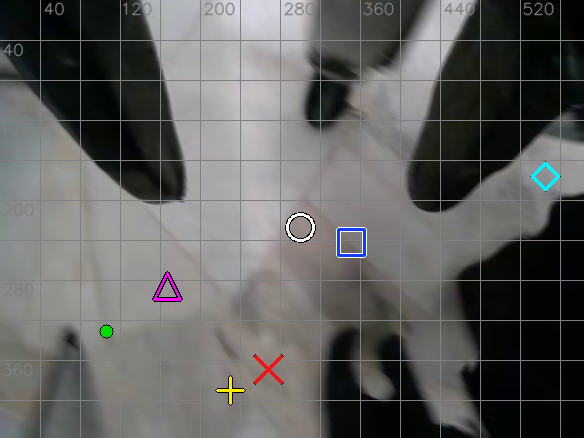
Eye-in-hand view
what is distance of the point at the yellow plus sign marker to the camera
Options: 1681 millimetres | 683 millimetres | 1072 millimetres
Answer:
683 millimetres
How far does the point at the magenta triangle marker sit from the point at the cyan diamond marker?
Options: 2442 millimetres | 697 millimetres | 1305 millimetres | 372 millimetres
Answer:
697 millimetres
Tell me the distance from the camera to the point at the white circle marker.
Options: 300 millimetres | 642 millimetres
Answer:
642 millimetres
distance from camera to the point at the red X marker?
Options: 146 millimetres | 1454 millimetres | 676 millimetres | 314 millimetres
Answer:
676 millimetres
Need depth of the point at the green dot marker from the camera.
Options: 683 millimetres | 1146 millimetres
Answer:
683 millimetres
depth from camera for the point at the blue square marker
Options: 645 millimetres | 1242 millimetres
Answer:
645 millimetres
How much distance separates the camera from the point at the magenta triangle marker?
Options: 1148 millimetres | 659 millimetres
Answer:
659 millimetres
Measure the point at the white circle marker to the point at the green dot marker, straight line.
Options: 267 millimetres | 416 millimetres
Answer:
416 millimetres
